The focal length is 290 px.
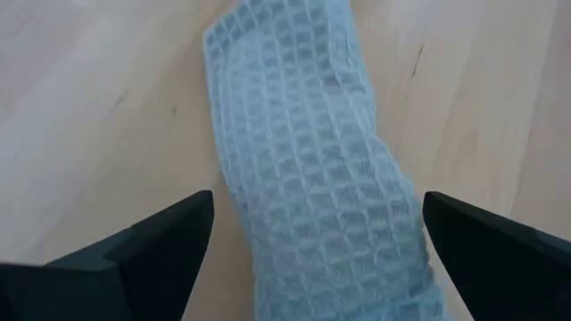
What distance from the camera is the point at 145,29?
147 mm

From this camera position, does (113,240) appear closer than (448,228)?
Yes

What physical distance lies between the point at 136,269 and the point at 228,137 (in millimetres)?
62

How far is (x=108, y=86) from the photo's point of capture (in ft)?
0.45

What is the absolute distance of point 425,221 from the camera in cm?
10.5

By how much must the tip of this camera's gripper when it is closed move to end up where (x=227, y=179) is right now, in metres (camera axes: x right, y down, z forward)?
(-0.033, -0.011, 0.008)

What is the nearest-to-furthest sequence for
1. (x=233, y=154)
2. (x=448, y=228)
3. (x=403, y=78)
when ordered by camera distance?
(x=448, y=228), (x=233, y=154), (x=403, y=78)

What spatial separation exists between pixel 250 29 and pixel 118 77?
0.226ft

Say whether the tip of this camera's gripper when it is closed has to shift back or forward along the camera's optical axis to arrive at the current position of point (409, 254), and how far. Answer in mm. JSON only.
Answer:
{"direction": "back", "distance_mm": 20}

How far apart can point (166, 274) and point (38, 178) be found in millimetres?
84

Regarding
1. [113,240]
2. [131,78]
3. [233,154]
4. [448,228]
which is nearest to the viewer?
[113,240]

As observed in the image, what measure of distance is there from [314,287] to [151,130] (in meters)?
0.10

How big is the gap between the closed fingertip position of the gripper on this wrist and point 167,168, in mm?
68

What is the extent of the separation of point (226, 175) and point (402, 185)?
67 millimetres

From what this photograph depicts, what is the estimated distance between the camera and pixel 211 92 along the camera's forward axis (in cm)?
13.1

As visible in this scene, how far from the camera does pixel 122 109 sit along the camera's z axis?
134 millimetres

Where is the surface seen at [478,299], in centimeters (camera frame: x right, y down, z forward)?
(5.4, 3.8, 8.0)

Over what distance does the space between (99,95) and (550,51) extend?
0.866 ft

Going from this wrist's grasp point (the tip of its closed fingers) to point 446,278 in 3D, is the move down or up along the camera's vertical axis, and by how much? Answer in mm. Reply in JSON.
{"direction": "down", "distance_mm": 36}

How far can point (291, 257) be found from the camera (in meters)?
0.09

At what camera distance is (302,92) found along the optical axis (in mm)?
108

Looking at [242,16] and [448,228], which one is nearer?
[448,228]

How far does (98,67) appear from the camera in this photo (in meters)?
0.14

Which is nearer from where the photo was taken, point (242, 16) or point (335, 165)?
point (335, 165)

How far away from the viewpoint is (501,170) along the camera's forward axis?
0.510ft

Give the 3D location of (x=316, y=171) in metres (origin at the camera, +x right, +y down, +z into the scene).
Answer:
(0.010, 0.003, 0.096)

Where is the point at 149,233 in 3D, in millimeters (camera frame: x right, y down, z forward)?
(-35, 19, 75)
